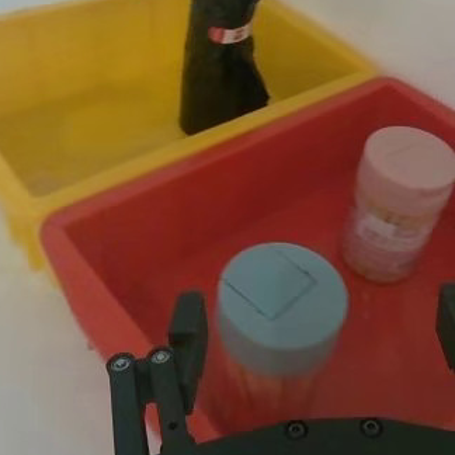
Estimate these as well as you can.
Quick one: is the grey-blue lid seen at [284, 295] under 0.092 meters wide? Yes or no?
yes
